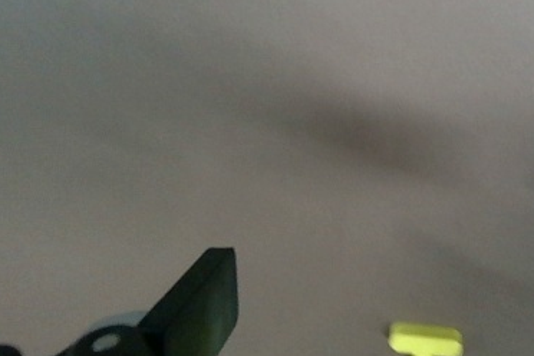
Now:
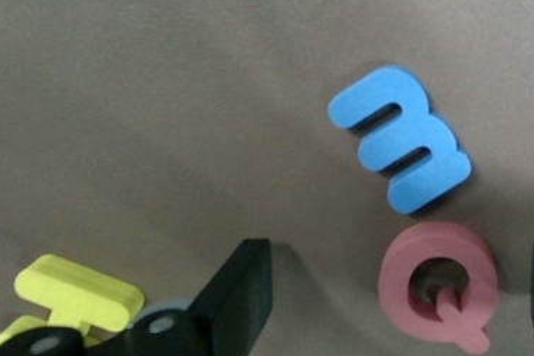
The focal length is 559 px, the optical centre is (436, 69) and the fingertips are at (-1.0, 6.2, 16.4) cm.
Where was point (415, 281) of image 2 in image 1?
out of view
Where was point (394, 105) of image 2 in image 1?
out of view
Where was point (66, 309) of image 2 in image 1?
[421, 351]
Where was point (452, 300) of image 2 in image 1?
out of view
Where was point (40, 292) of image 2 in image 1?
[405, 345]
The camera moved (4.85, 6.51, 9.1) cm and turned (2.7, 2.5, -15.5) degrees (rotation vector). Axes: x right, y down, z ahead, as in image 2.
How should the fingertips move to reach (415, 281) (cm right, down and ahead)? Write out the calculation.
Match in image 1: out of view, so can't triangulate
Estimated depth ≈ 15.6 cm
Right of the camera = (x − centre x) × depth / focal length = (415 − 436) × 15.6 / 559 = -0.6 cm
Down from the camera = (y − centre y) × depth / focal length = (281 − 69) × 15.6 / 559 = 5.9 cm
From the fingertips = (right, down, depth) − fingertips = (-0.6, 5.9, 15.6) − (-1.0, 6.2, 16.4) = (0.4, -0.3, -0.8) cm
Between the fingers? yes
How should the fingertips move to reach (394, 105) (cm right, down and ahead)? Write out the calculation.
Match in image 1: out of view, so can't triangulate
Estimated depth ≈ 14.7 cm
Right of the camera = (x − centre x) × depth / focal length = (394 − 436) × 14.7 / 559 = -1.1 cm
Down from the camera = (y − centre y) × depth / focal length = (105 − 69) × 14.7 / 559 = 0.9 cm
From the fingertips = (right, down, depth) − fingertips = (-1.1, 0.9, 14.7) − (-1.0, 6.2, 16.4) = (-0.1, -5.3, -1.7) cm
Between the fingers? no
